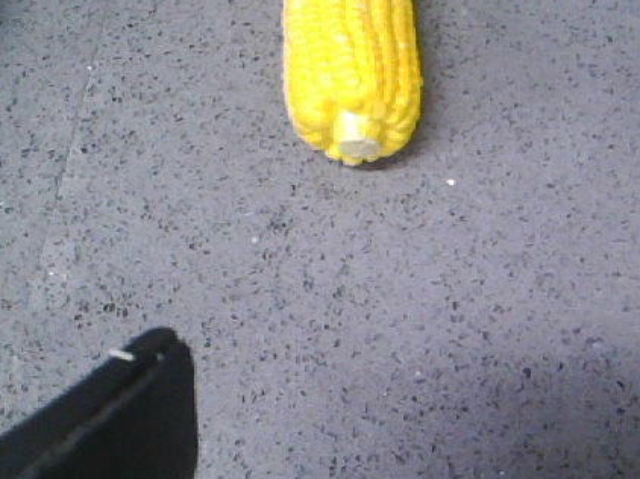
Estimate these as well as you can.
Measured at the fingertips, my distance to the corn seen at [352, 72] is 0.155m.
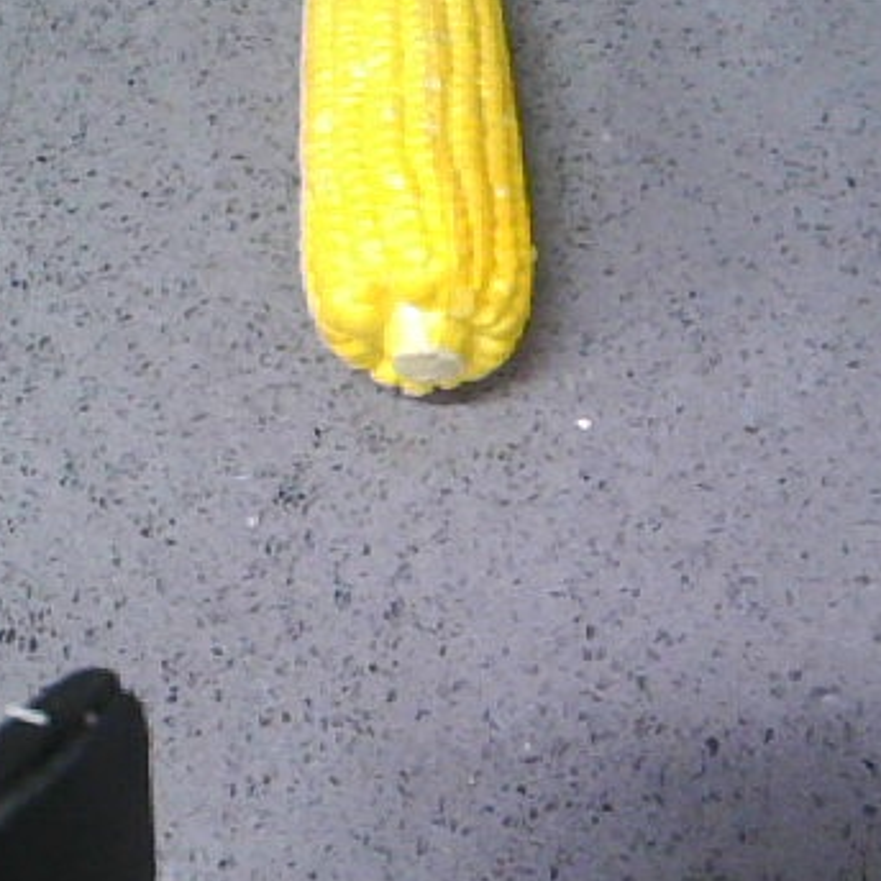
Measured at the fingertips, my distance to the corn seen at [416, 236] is 0.155m.
